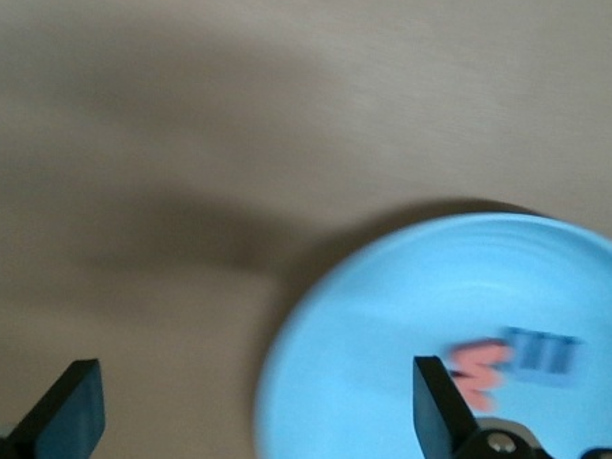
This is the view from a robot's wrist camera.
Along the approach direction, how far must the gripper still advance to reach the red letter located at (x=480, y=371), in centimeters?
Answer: 8.2 centimeters.
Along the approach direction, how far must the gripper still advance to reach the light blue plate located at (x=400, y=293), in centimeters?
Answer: 8.0 centimeters.
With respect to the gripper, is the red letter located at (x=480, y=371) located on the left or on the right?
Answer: Right.
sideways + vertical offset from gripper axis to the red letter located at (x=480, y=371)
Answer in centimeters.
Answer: 10.1 centimeters right, 4.5 centimeters down.
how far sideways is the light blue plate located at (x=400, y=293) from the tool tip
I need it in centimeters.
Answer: 6.1 centimeters right.
